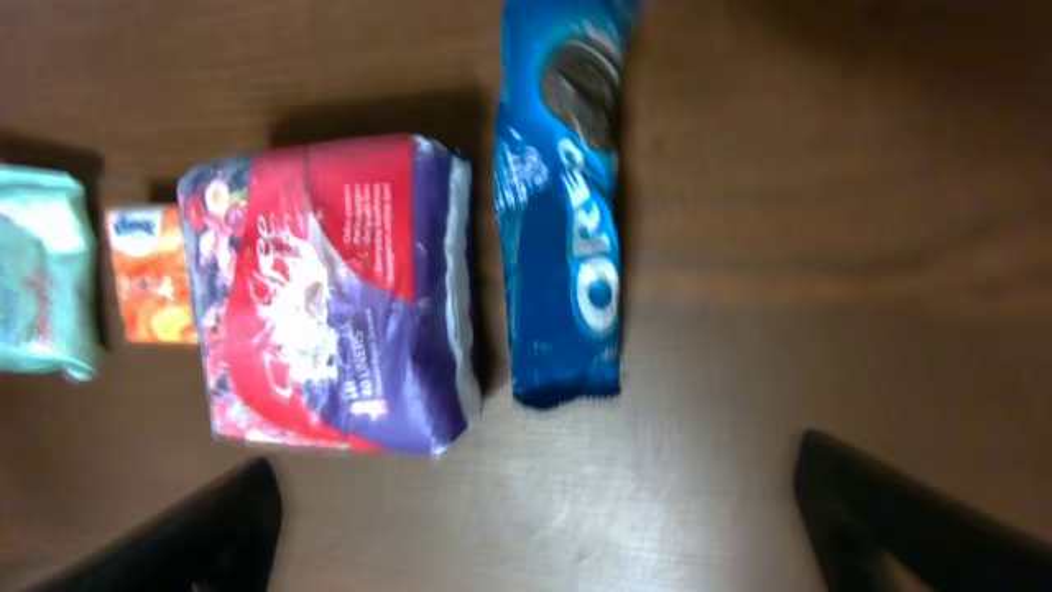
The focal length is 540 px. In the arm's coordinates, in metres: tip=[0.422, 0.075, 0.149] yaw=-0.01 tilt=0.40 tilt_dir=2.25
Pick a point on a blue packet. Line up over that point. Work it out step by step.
Blue packet: pixel (564, 33)
Going straight down, the gripper lands at: (606, 341)
Error right in the image ≈ -0.017 m
Error up in the image ≈ 0.120 m
Image right, in the arm's axes = (cos(yaw), sin(yaw)) = (cos(-0.01), sin(-0.01)) = (1.000, -0.010)
Image up, in the arm's axes = (-sin(yaw), cos(yaw)) = (0.010, 1.000)
Move = error right × image right + error up × image up = -0.017 × (1.000, -0.010) + 0.120 × (0.010, 1.000) = (-0.016, 0.120) m
New position = tip + move = (0.422, 0.075) + (-0.016, 0.120) = (0.406, 0.195) m
Length of the move = √((-0.016)² + 0.120²) = 0.121 m
Lined up already (within 0.02 m)? 0.121 ≥ 0.02, so no
